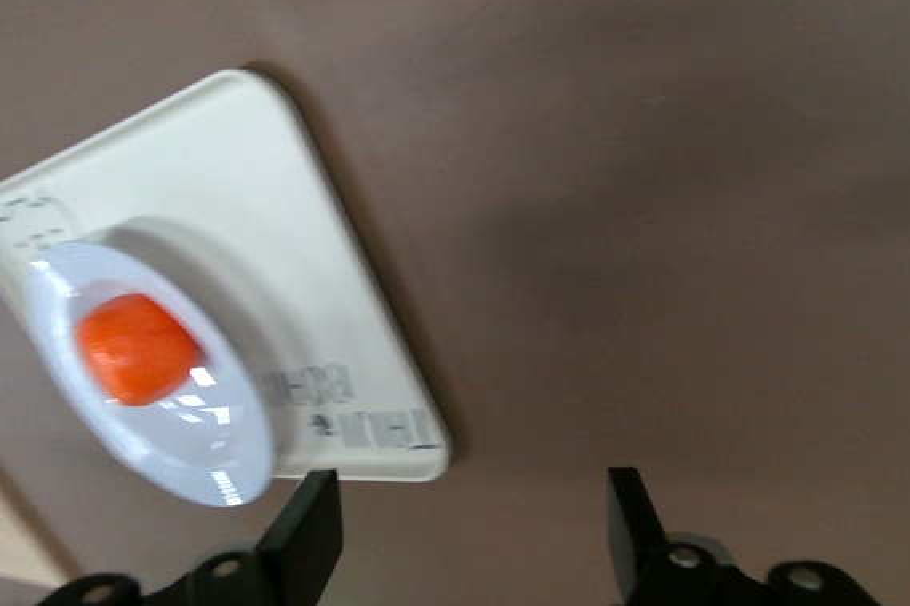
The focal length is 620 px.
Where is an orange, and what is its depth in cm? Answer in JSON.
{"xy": [139, 354], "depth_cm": 40.3}
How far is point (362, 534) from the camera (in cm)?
47.6
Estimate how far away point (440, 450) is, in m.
0.38
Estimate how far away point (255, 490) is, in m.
0.46
